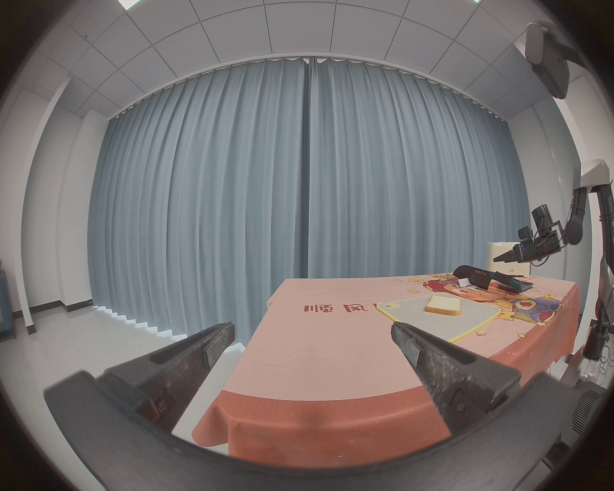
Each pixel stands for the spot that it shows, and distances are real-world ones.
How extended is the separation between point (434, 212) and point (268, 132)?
1.515 metres

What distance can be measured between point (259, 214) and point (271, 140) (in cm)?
59.5

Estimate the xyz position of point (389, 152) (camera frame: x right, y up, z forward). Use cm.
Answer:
(69.1, 76.0, 118.2)

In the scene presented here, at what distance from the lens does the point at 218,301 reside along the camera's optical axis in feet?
3.911

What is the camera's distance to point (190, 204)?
1.178 meters

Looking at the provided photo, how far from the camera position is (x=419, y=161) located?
1.170 m

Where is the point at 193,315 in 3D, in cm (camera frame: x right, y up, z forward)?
(-96.0, -60.9, 119.0)

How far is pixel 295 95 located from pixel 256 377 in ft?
5.838

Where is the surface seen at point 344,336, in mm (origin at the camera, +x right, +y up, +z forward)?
(63, -150, 246)

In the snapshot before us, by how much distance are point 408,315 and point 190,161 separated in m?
1.722

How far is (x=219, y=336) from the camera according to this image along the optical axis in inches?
3.27

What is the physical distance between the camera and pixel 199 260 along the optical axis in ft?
3.887

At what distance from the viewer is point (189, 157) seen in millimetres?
1168

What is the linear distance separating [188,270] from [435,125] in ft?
8.654

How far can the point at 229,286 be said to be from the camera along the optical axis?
1.207 m

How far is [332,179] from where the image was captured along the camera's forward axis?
1175 millimetres

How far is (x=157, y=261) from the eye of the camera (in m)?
1.184

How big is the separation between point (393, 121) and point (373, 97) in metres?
0.318
